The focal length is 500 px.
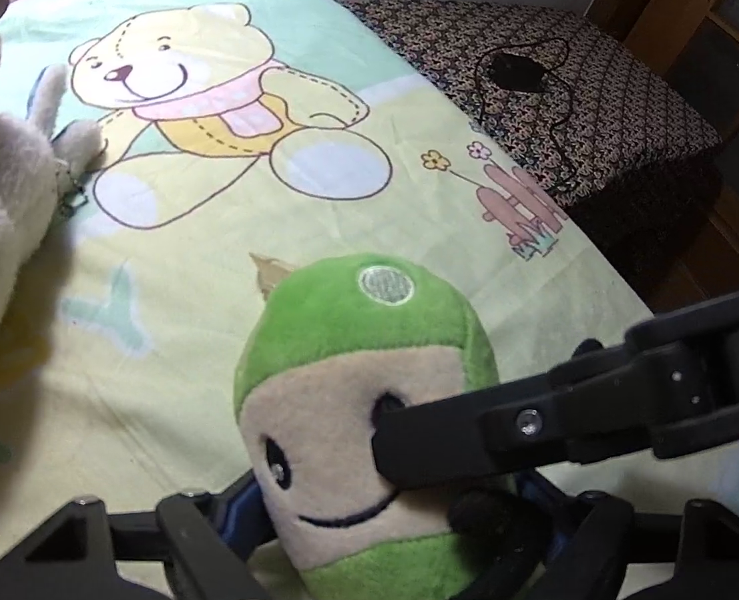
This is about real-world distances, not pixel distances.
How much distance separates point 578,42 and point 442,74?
0.464 metres

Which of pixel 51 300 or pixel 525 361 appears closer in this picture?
pixel 51 300

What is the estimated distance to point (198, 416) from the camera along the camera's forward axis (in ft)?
0.582

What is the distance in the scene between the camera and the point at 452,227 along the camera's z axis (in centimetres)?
26.1

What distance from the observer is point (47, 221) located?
7.31 inches

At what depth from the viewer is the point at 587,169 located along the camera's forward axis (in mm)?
573

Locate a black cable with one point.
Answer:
(519, 71)

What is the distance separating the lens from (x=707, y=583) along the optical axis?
52 millimetres

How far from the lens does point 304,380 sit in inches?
4.72

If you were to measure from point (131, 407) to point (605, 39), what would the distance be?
3.864 ft

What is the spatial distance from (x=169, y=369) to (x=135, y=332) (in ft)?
0.076

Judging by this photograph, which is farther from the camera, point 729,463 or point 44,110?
point 729,463

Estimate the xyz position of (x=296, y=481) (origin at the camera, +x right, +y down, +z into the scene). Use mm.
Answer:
(-19, 45, 118)

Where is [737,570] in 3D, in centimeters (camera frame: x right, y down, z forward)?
(5.8, 4.1, 5.3)

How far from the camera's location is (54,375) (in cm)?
17.0

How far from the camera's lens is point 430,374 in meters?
0.121

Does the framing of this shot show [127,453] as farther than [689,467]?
No

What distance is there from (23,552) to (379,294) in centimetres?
10.3
